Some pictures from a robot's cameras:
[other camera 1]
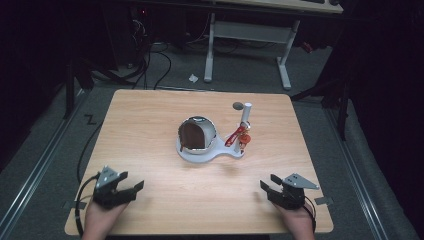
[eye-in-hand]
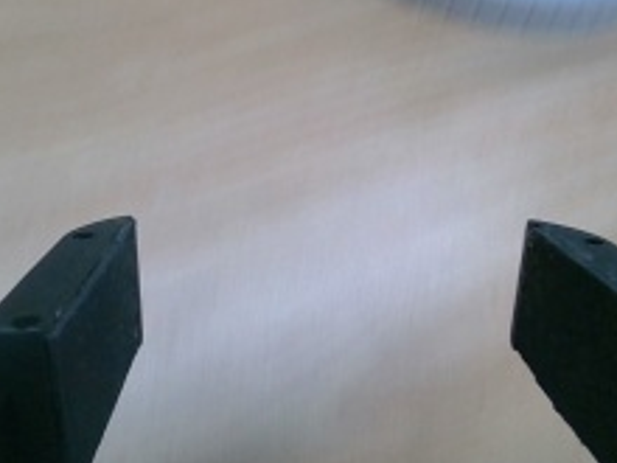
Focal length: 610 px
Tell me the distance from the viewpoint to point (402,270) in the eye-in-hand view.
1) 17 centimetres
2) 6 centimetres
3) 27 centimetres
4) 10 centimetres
1
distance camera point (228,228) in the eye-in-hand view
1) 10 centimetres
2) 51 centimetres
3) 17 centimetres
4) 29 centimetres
3
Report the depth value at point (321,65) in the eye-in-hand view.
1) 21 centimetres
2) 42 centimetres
1
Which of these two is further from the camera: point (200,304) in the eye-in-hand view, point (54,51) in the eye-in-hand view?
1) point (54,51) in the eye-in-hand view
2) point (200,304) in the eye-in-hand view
1
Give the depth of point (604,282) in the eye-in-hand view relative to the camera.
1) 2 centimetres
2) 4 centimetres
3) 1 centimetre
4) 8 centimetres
4
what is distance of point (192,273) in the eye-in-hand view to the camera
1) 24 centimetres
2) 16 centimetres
2
